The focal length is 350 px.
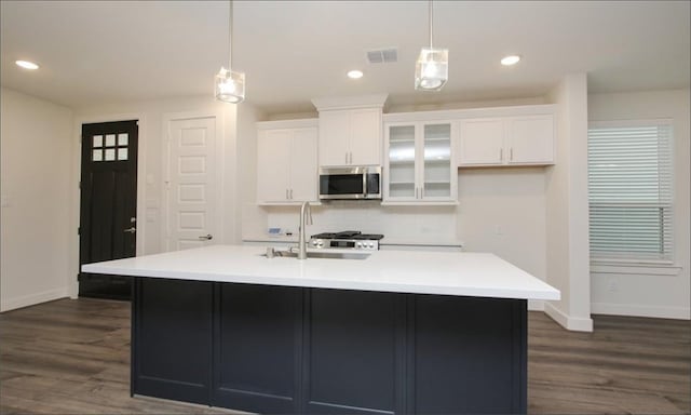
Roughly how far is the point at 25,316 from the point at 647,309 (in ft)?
22.9

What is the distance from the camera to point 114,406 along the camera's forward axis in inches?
81.8

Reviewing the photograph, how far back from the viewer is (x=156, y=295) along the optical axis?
2143mm

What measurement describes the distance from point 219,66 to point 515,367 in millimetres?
3397

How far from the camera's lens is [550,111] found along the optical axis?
3779 millimetres

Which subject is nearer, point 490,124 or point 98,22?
point 98,22

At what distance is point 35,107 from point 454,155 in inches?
202

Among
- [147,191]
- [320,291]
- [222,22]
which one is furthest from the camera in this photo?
[147,191]

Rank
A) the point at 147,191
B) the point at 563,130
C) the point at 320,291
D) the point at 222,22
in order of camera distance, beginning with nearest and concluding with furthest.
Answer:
the point at 320,291
the point at 222,22
the point at 563,130
the point at 147,191

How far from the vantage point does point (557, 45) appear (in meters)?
2.89

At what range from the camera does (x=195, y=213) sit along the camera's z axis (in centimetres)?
419

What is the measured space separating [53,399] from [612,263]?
530cm

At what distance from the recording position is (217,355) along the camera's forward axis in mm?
2045

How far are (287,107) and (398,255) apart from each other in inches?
119

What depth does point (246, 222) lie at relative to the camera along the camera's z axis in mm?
4352

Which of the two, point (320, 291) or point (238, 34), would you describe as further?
point (238, 34)

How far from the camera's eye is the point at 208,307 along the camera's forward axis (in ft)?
6.75

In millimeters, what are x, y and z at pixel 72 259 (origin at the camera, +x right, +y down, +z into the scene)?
(-3665, 704, 4645)

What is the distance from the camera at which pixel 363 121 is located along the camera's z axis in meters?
4.13

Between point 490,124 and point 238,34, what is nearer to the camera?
point 238,34

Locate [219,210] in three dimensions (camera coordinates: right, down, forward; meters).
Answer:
(-1.49, 0.03, 4.10)

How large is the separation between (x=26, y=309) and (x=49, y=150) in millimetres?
1962

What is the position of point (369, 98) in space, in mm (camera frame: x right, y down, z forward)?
(288, -1287, 4098)
